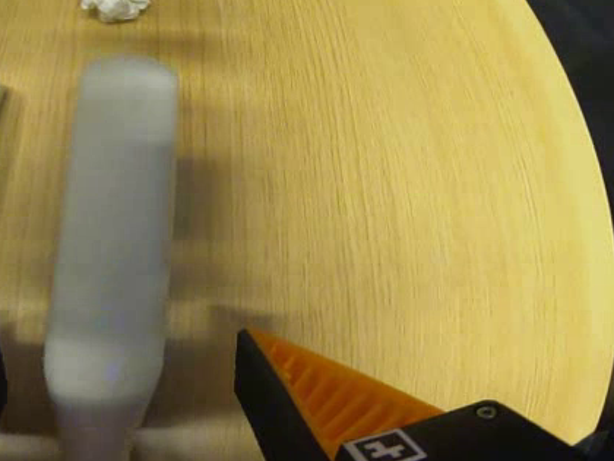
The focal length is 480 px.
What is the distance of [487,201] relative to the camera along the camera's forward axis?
250mm

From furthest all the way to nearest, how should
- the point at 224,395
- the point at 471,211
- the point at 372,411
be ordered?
the point at 471,211, the point at 224,395, the point at 372,411

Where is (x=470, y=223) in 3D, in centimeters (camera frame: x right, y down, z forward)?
(8.8, 0.0, 24.0)

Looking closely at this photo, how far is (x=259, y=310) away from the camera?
0.593 feet

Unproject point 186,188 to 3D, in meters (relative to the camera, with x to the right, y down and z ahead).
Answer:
(-0.048, -0.019, 0.182)

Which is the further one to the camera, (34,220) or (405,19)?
(405,19)

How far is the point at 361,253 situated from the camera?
0.682 ft

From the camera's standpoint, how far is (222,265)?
0.180 m

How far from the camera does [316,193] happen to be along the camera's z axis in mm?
206

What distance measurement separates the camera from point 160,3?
7.99 inches

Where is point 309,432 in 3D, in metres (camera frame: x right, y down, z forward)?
(0.006, 0.054, 0.104)

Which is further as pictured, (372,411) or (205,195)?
(205,195)

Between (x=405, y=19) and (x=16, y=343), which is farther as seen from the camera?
(x=405, y=19)

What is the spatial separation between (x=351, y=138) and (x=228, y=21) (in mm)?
92

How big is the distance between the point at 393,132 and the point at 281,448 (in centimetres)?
17.8

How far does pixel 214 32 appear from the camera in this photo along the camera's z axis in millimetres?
210

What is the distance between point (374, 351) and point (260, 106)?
0.440ft

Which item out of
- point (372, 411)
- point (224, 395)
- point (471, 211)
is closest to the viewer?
point (372, 411)

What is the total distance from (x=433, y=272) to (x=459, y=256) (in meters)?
0.021

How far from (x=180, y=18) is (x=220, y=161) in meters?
0.091

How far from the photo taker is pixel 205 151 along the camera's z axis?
18.9cm

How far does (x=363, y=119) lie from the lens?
231mm

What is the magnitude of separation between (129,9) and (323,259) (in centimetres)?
15.8
